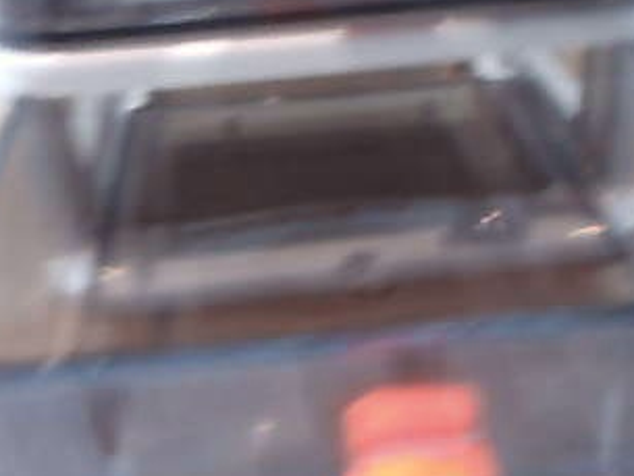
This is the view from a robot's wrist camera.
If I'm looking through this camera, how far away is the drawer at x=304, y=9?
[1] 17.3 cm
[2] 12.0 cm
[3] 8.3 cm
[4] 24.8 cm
[1]

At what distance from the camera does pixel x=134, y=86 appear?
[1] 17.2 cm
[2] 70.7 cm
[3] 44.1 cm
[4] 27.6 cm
[1]

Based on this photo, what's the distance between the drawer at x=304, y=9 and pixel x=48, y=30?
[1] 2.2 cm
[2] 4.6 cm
[2]

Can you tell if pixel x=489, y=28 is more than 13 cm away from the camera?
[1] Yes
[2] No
[1]

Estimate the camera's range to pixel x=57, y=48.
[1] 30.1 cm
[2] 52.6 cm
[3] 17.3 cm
[3]

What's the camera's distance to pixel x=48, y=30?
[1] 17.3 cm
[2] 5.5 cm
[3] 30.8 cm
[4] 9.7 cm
[1]

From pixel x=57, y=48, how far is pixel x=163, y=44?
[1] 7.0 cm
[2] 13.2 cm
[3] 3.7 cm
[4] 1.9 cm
[4]

